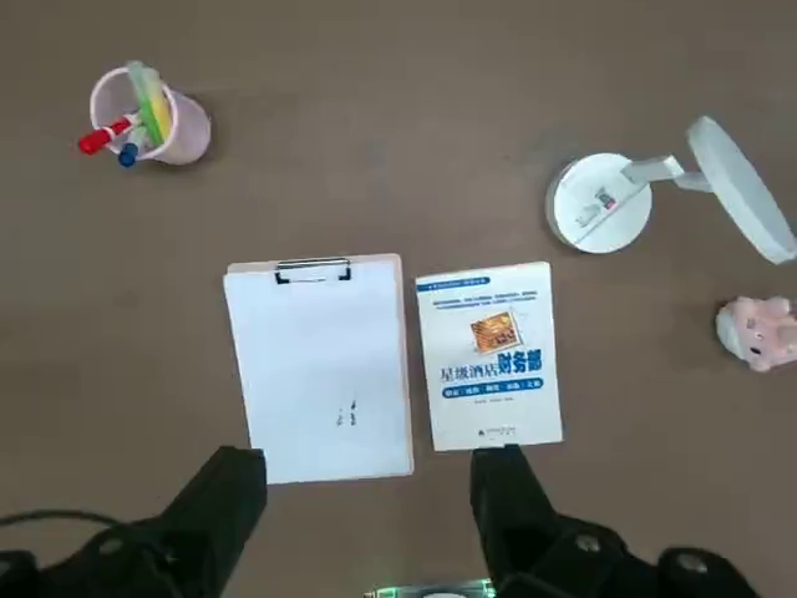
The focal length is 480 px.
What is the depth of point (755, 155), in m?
0.589
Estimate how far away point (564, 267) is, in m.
0.617
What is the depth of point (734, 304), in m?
0.586
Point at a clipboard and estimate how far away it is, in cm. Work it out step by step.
Pixel: (319, 336)
Opposite edges: (311, 260), (326, 480)
Apparent span = sqrt((326 - 311)^2 + (480 - 260)^2) = 221 px
Actual span ≈ 30.8 cm
Distance = focal length * actual span / apparent span = 480 * 30.8 / 221 = 66.9 cm
